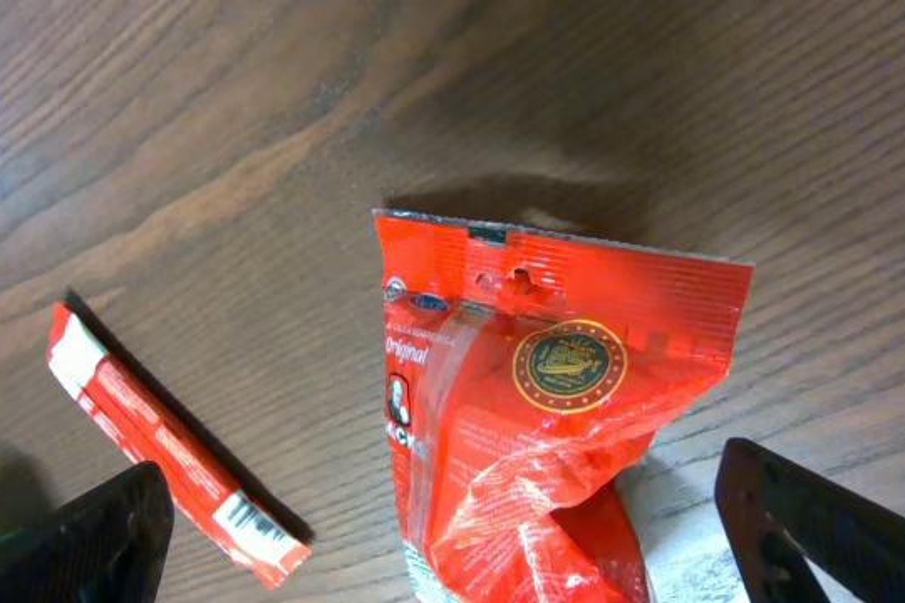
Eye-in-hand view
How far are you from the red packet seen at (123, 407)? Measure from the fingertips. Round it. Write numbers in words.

Nineteen centimetres

